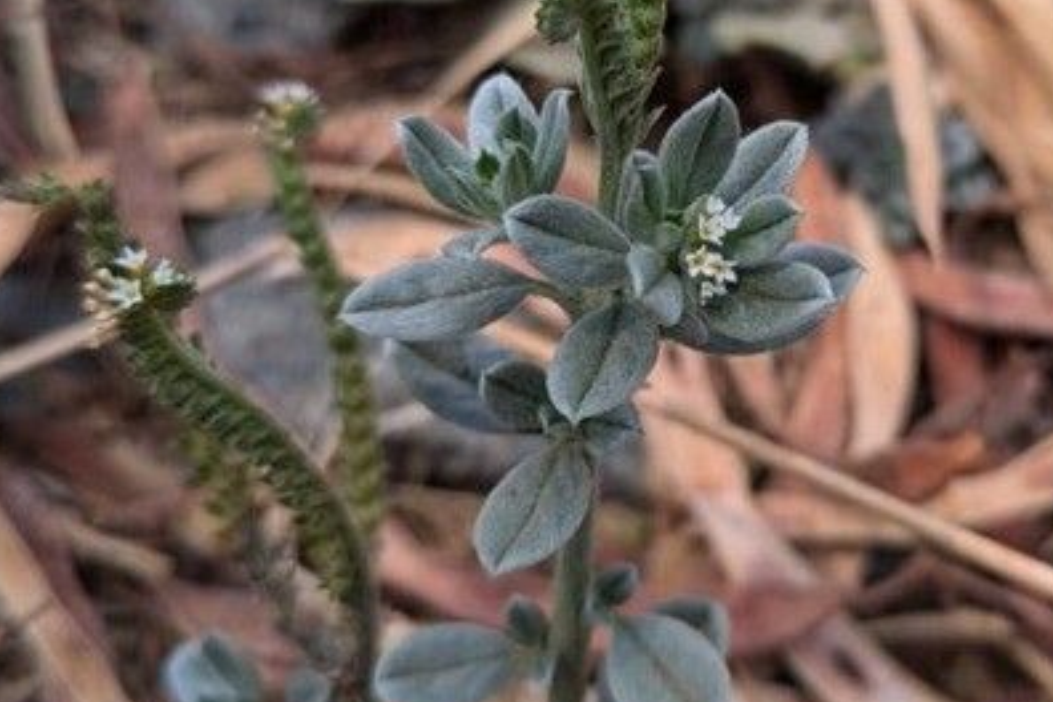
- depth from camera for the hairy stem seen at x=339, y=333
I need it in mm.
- 307 millimetres
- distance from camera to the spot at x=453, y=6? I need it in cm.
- 39.8 centimetres
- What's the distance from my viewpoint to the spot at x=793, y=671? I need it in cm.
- 34.4 centimetres
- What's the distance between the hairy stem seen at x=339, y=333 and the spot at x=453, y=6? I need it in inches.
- 3.9 inches
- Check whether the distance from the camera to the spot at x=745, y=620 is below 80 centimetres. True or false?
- True
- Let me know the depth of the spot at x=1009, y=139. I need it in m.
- 0.384 metres
